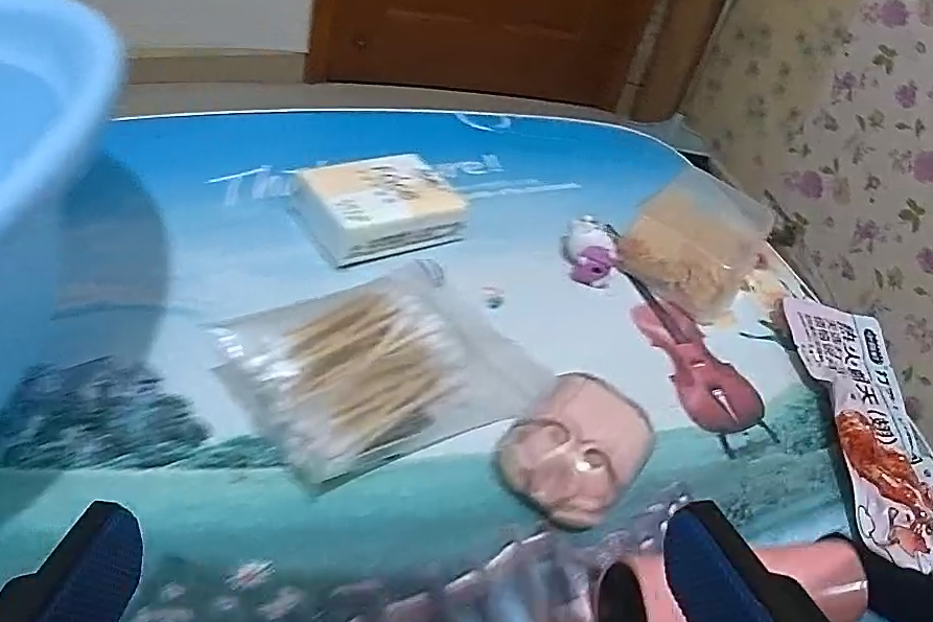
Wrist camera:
Q1. Give me the range from the camera to the small yellow-white box. (Unit: inches) Roughly is fine.
A1. 10 inches

